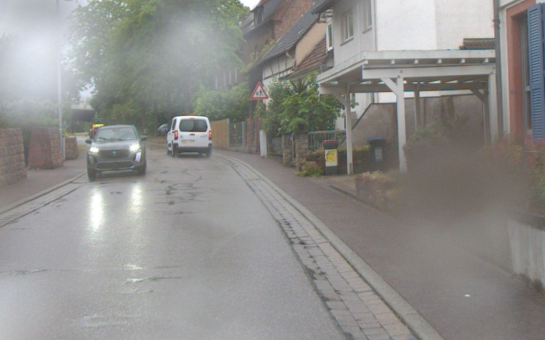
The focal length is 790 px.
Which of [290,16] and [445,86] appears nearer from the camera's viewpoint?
[445,86]

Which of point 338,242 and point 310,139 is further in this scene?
point 310,139

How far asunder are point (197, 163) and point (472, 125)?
10.6 metres

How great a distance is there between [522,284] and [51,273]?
465 centimetres

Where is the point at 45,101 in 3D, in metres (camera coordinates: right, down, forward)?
(-14.17, -4.07, 48.62)

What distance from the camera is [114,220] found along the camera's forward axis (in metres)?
12.9

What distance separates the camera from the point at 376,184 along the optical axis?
13326mm

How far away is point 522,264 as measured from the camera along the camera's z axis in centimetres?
728

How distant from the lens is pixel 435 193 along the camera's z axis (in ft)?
39.5

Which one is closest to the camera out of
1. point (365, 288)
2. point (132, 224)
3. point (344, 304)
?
point (344, 304)

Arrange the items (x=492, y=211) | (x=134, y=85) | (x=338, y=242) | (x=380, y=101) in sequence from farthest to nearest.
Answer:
(x=134, y=85) → (x=380, y=101) → (x=338, y=242) → (x=492, y=211)

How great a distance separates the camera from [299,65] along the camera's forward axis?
39.4 m

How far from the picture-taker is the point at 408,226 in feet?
35.6

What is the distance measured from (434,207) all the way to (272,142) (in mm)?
21475

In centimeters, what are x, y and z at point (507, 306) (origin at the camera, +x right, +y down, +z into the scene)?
(187, 103, 637)

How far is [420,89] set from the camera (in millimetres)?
21347

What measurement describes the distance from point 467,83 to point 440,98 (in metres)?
1.23

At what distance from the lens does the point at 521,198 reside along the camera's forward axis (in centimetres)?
741

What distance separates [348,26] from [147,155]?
10463 millimetres

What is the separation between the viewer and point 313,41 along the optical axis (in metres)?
39.6

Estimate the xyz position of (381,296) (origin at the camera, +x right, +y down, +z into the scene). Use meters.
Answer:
(0.95, 1.06, 7.02)

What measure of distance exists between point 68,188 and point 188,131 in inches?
566

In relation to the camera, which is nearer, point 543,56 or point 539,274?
point 539,274
